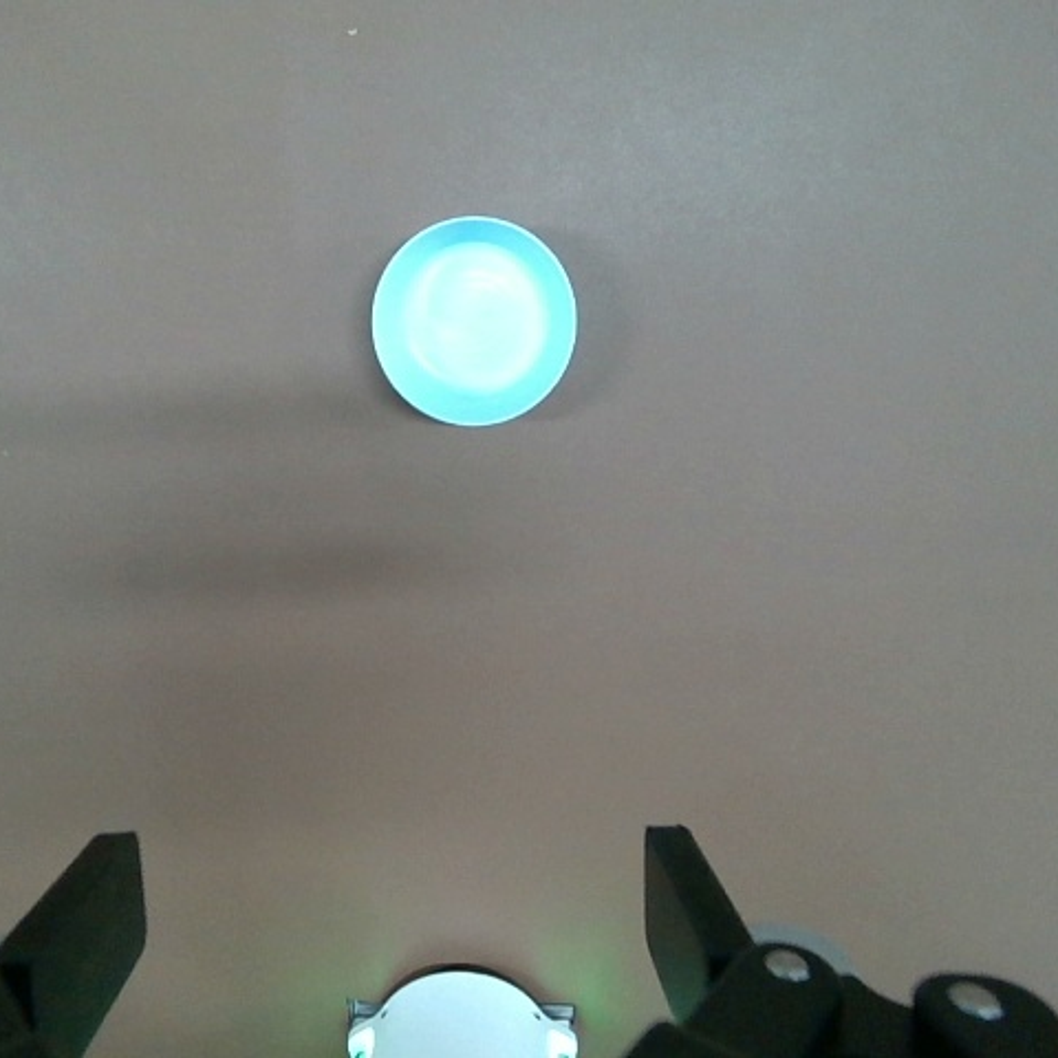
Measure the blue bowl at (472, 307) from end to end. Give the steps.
Real size ≈ 12.2 cm
Endpoints: (474, 217), (474, 424)
Size in the image = 424 − 217 = 207 px
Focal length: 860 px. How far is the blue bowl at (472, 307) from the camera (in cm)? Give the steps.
Distance = focal length × real size / size in the image = 860 × 12.2 / 207 = 50.7 cm
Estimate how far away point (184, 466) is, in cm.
57.2
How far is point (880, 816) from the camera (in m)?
0.621
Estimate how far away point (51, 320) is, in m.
0.547
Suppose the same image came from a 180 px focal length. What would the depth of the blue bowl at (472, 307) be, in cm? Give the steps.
Distance = focal length × real size / size in the image = 180 × 12.2 / 207 = 10.6 cm
